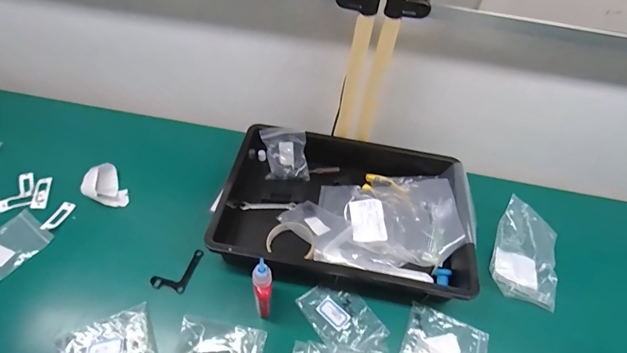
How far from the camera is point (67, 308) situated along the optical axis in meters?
0.672

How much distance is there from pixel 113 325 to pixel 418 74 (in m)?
0.734

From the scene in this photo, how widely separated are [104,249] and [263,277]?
0.396 meters

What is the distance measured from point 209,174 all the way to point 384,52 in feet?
1.506

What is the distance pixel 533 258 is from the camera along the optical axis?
26.05 inches

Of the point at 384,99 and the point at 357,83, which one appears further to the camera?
the point at 384,99

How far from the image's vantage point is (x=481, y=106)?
0.781 meters

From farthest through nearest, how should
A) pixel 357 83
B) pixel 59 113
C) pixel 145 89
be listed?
pixel 145 89
pixel 59 113
pixel 357 83

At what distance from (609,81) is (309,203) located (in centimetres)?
61.3

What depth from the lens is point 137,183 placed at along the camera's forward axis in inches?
28.94

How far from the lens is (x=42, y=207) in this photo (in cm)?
67.3

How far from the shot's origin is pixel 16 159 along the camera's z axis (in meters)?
0.717

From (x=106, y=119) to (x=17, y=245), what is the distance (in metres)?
0.291

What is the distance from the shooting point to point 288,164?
0.731 m

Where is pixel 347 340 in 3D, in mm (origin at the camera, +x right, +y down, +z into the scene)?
(53, 256, 552)

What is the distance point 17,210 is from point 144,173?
0.743 ft

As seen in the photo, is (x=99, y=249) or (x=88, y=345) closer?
(x=88, y=345)

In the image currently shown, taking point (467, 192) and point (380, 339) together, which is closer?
point (380, 339)

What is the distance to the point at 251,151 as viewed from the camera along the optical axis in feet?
2.460

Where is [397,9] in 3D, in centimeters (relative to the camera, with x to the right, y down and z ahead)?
(12.3, -24.7, 52.1)

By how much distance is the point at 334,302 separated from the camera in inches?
23.20

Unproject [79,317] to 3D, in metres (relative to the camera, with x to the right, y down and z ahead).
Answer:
(-0.450, 0.271, 0.677)

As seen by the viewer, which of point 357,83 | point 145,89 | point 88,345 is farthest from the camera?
point 145,89
